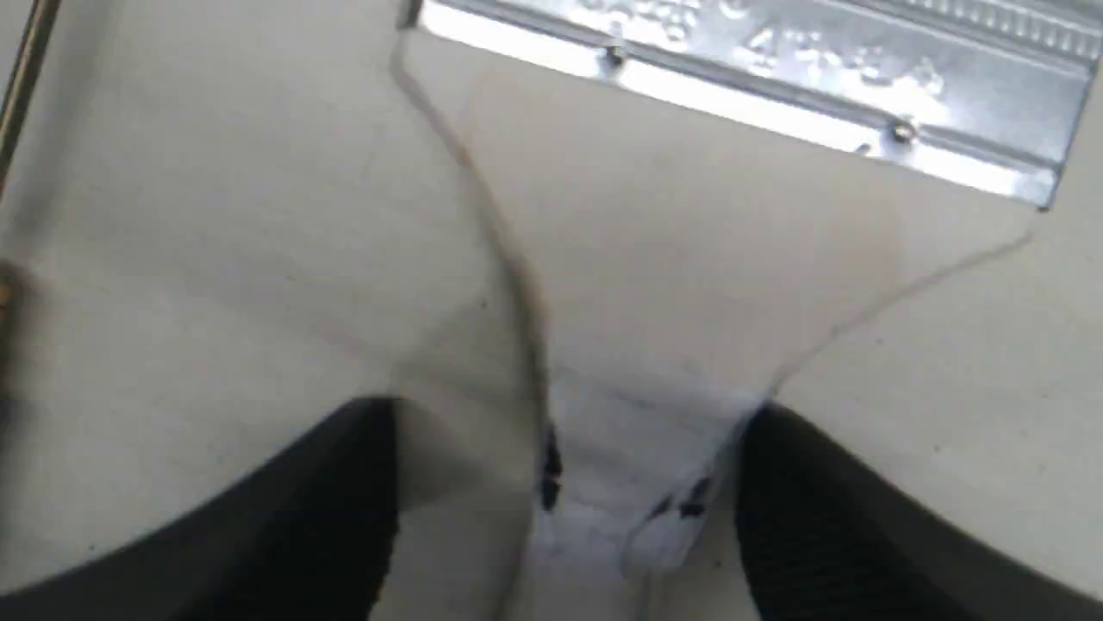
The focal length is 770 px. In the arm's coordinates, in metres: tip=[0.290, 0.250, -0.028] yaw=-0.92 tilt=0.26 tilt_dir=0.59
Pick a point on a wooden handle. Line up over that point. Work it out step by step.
Wooden handle: pixel (604, 483)
Where the gripper would land: (565, 461)
Offset right in the image: about 0.005 m
Offset up in the image: about -0.001 m
Image right, in the arm's axes = (cos(yaw), sin(yaw)) = (cos(-0.92), sin(-0.92)) = (0.606, -0.796)
Image up, in the arm's axes = (-sin(yaw), cos(yaw)) = (0.796, 0.606)
Move = offset right * image right + offset up * image up = 0.005 * (0.606, -0.796) + (-0.001) * (0.796, 0.606) = (0.002, -0.005) m
New position = tip + move = (0.290, 0.250) + (0.002, -0.005) = (0.292, 0.245) m
Length of the move = sqrt(0.002^2 + (-0.005)^2) = 0.005 m
Lined up to begin with (within 0.02 m)? 0.005 < 0.02, so yes
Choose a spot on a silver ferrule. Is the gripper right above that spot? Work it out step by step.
Silver ferrule: pixel (776, 94)
Where the gripper would land: (565, 461)
Offset right in the image: about 0.029 m
Offset up in the image: about 0.056 m
Image right, in the arm's axes = (cos(yaw), sin(yaw)) = (cos(-0.92), sin(-0.92)) = (0.606, -0.796)
Image up, in the arm's axes = (-sin(yaw), cos(yaw)) = (0.796, 0.606)
Move = offset right * image right + offset up * image up = 0.029 * (0.606, -0.796) + 0.056 * (0.796, 0.606) = (0.062, 0.011) m
New position = tip + move = (0.290, 0.250) + (0.062, 0.011) = (0.352, 0.261) m
Length of the move = sqrt(0.062^2 + 0.011^2) = 0.063 m
Lined up (within 0.02 m)? 0.063 >= 0.02, so no
